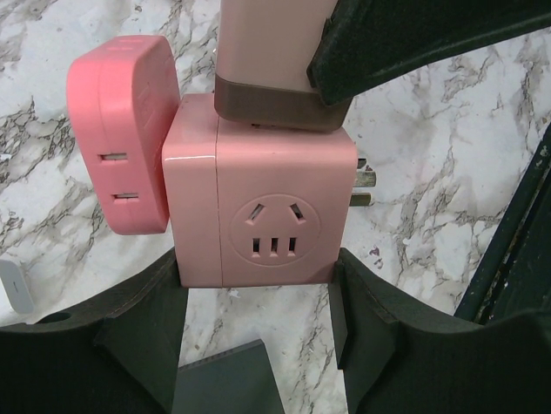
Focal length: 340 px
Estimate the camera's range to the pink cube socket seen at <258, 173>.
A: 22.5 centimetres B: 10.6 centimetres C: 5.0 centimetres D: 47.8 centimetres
B: 10.6 centimetres
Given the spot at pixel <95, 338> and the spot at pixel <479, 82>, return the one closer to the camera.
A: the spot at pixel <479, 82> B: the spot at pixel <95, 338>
B: the spot at pixel <95, 338>
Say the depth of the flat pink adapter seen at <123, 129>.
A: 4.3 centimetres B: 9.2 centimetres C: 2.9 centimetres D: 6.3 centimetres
B: 9.2 centimetres
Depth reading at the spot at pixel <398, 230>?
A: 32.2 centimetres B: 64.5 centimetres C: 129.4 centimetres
A: 32.2 centimetres
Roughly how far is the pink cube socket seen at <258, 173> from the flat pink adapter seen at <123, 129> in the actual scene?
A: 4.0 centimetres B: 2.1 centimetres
A: 4.0 centimetres
